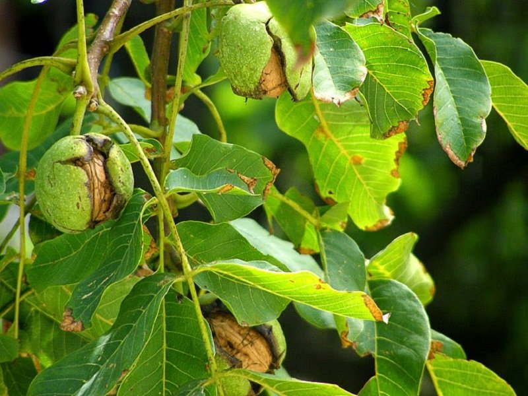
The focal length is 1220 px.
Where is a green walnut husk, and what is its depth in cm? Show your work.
Position in the image: (82, 182)
Opposite edges: (44, 216), (119, 148)
Size in pixels = √((119 - 44)² + (216 - 148)²) = 101 px
Actual size ≈ 4.6 cm
Depth = focal length × actual size / size in pixels = 1220 × 4.6 / 101 = 55.6 cm
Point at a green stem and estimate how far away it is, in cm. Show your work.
Position in the image: (169, 220)
Opposite edges: (101, 99), (214, 373)
Size in pixels = √((214 - 101)² + (373 - 99)²) = 296 px
Actual size ≈ 13.9 cm
Depth = focal length × actual size / size in pixels = 1220 × 13.9 / 296 = 57.3 cm
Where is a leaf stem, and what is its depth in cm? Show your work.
Position in the image: (213, 113)
Opposite edges: (199, 89), (226, 142)
Size in pixels = √((226 - 199)² + (142 - 89)²) = 59 px
Actual size ≈ 3.4 cm
Depth = focal length × actual size / size in pixels = 1220 × 3.4 / 59 = 70.3 cm
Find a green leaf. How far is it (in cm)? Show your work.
Position in the image: (278, 292)
Opposite edges: (195, 278), (377, 307)
Size in pixels = √((377 - 195)² + (307 - 278)²) = 184 px
Actual size ≈ 8.4 cm
Depth = focal length × actual size / size in pixels = 1220 × 8.4 / 184 = 55.7 cm
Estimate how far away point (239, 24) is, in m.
0.56
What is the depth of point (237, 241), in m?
0.60
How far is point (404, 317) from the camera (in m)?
0.67
